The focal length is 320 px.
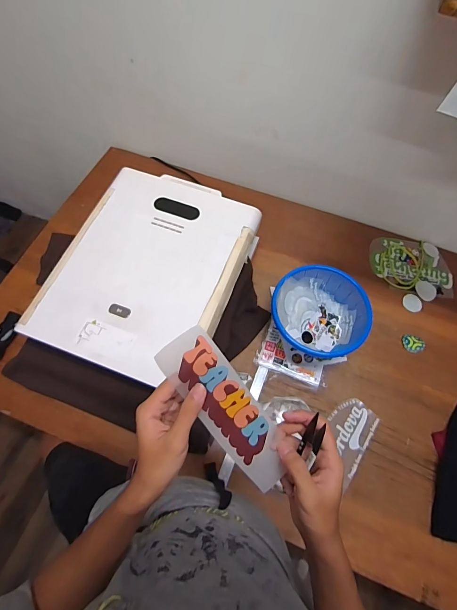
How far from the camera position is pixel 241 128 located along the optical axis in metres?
1.067

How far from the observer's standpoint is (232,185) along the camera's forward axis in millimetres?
1161

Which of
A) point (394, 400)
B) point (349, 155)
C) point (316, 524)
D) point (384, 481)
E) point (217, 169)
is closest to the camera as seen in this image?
point (316, 524)

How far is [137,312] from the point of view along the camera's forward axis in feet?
2.309

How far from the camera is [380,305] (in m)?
0.914

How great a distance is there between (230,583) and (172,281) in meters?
0.544

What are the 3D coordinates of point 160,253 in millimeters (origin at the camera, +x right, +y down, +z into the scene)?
(-162, -124, 766)

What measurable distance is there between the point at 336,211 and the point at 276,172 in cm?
25.1

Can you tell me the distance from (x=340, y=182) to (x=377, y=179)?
11.2 cm

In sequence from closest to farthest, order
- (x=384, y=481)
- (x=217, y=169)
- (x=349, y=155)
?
1. (x=384, y=481)
2. (x=349, y=155)
3. (x=217, y=169)

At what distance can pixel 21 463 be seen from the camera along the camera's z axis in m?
1.351

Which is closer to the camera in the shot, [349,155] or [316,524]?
[316,524]

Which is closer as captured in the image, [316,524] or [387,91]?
[316,524]

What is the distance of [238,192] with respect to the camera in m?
1.153

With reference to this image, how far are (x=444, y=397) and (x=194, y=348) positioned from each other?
0.773 metres

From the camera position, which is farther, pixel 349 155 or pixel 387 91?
pixel 349 155

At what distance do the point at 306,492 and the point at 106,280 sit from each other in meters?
0.587

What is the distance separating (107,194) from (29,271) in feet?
1.055

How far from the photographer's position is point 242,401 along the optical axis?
350 millimetres

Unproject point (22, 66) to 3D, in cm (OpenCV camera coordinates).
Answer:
(-86.8, -100.3, 134.6)

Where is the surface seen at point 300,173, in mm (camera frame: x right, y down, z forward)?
(246, -448, 1086)

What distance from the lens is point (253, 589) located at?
1.072ft

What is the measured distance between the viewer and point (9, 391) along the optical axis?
78.9 centimetres
